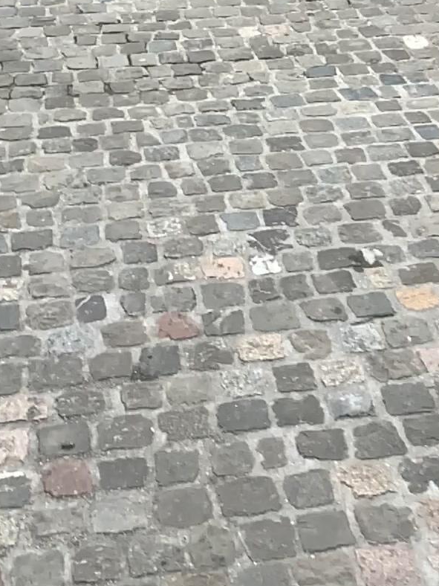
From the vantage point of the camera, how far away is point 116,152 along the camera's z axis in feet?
10.7

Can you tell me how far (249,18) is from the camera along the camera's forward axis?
13.5ft

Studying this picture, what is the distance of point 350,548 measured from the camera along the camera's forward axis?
201 centimetres

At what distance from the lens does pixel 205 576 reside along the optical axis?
197 cm

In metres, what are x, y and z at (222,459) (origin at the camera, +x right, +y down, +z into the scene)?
(0.01, 0.30, 2.20)

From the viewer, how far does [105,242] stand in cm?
285

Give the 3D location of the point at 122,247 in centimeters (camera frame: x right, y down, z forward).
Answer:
(-23, -11, 282)

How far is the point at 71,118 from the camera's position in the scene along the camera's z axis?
344 cm

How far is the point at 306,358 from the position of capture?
8.03 feet

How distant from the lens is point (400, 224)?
2887mm

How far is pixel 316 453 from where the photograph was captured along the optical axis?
221 centimetres
